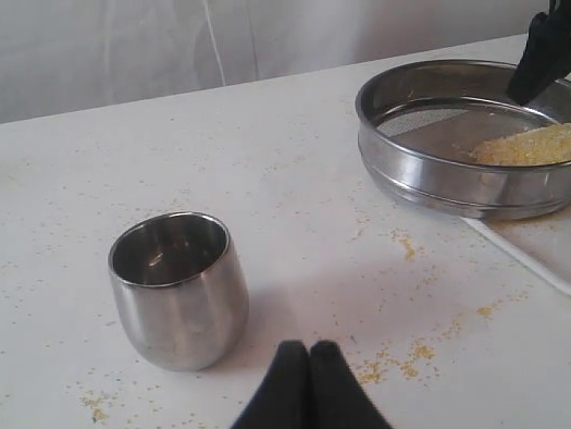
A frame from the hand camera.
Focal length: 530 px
Operator: the steel cup, width
Give it in cm. Leave out the unit.
Robot: 6.8
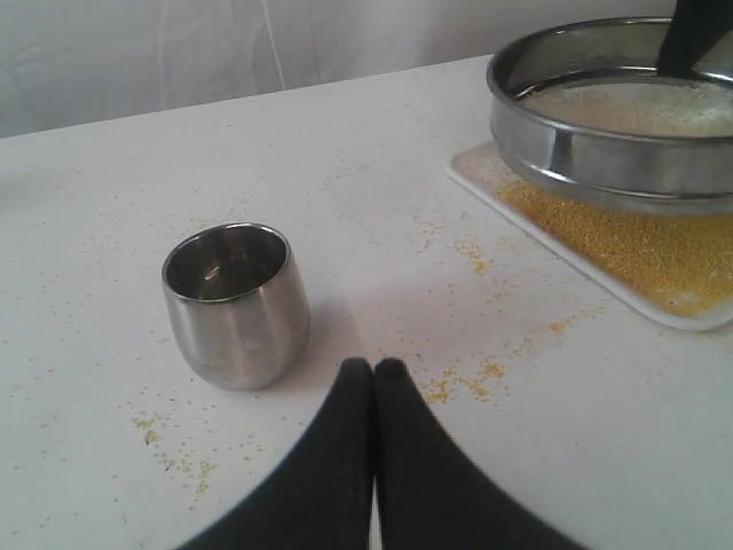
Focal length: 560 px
Operator: the cup, width
Give it in cm. Leave out the unit.
Robot: 6.8
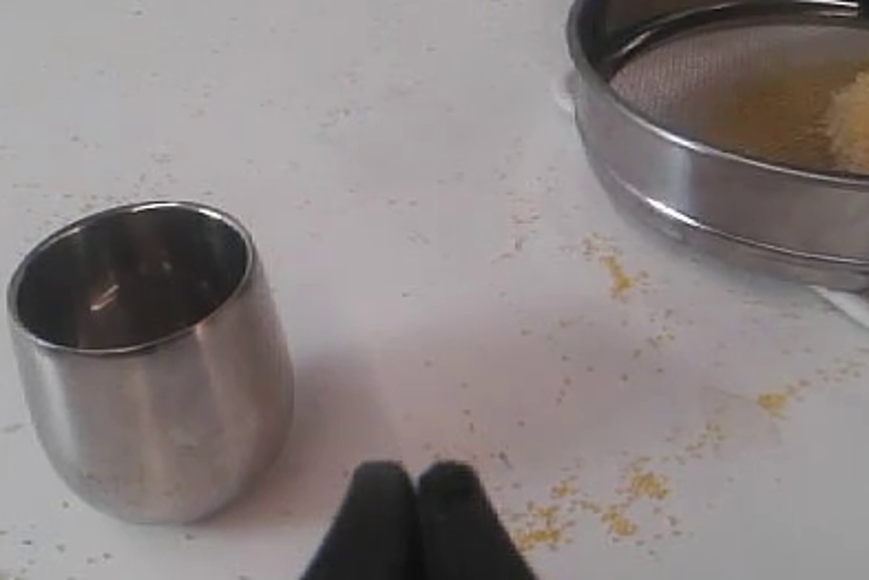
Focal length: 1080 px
Operator: the small steel cup, width
Give it in cm. Leave out the unit.
Robot: 6.9
